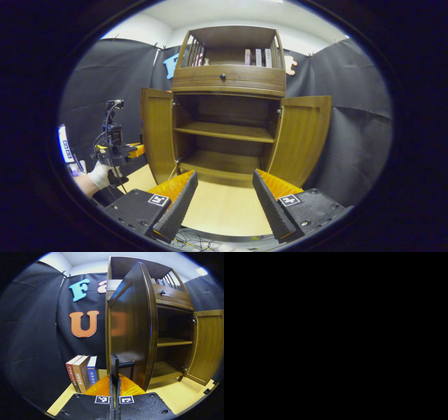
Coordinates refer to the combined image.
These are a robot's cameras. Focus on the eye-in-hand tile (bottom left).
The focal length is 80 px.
- the spot at pixel (x=76, y=341) camera distance: 78.8 centimeters
- dist the spot at pixel (x=91, y=314) to the shoe cabinet located at (x=173, y=299): 70.8 centimeters
- the spot at pixel (x=165, y=385) camera range: 39.3 centimeters
- viewer distance to the spot at pixel (x=66, y=360): 79.1 centimeters
- measured distance the spot at pixel (x=95, y=288) to the spot at pixel (x=76, y=341): 69.8 centimeters
- the shoe cabinet located at (x=173, y=299) depth from viewpoint: 30.6 centimeters
